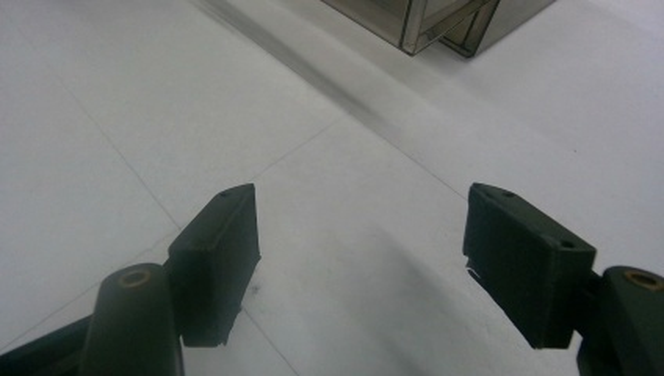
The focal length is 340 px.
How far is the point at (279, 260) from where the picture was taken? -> 12.4cm, roughly.
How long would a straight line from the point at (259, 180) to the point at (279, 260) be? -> Close to 3.6cm.
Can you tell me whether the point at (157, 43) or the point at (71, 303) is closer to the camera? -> The point at (71, 303) is closer.
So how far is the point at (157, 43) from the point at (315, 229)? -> Around 14.2cm, point to point.
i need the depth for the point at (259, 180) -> Approximately 14.2cm.
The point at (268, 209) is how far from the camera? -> About 13.5cm.
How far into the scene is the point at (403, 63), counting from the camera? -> About 18.8cm from the camera.
